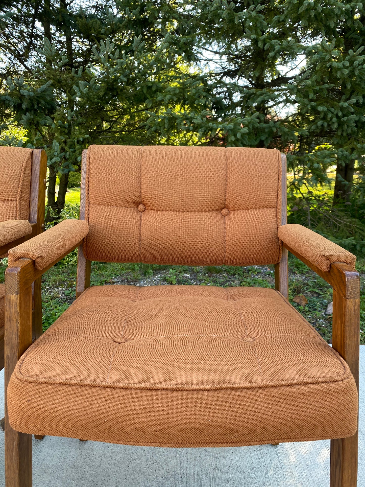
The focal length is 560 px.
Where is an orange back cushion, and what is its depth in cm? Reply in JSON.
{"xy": [183, 205], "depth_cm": 134.2}
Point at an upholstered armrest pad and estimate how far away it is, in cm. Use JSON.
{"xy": [51, 243], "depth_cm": 102.4}
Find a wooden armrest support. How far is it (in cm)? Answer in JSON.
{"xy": [335, 276], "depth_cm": 96.7}
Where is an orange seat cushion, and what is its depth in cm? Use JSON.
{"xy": [182, 370], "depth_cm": 91.3}
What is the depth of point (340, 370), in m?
0.917
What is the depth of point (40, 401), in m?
0.892
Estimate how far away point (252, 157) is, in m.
1.330
